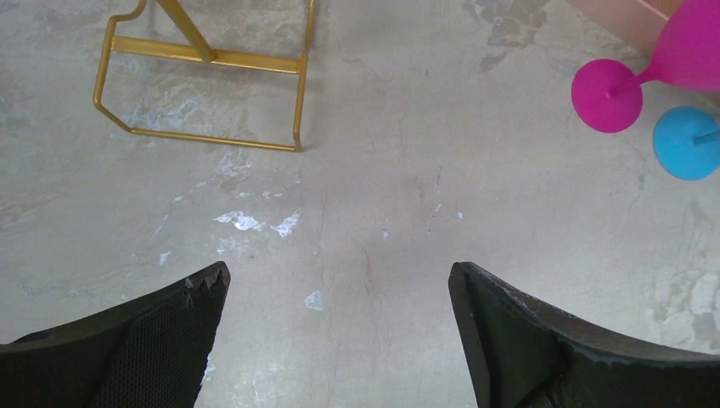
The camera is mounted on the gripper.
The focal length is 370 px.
How far does the camera sit from pixel (330, 388)?
A: 141 centimetres B: 66 centimetres C: 31 centimetres D: 300 centimetres
C

How do pixel (87, 297) and pixel (654, 255) compare, which is closer to the camera?
A: pixel (654, 255) B: pixel (87, 297)
B

If I'm looking through this camera, how far away is pixel (535, 211)?
A: 88 centimetres B: 34 centimetres C: 55 centimetres D: 21 centimetres
B

Give me the direct distance from pixel (34, 117) to pixel (87, 297).
A: 16 centimetres B: 11 centimetres
A

Taking depth into account, what's the distance between pixel (330, 388) and pixel (346, 203)?
A: 5 centimetres B: 9 centimetres C: 16 centimetres
C

Estimate the camera's range to pixel (604, 189).
A: 58 centimetres B: 21 centimetres C: 35 centimetres D: 13 centimetres
C

Find the distance between pixel (604, 189) and pixel (535, 211).
A: 2 centimetres B: 8 centimetres C: 13 centimetres D: 4 centimetres
B

What's the range from the camera to pixel (34, 117)?
A: 8 centimetres B: 16 centimetres C: 31 centimetres
C

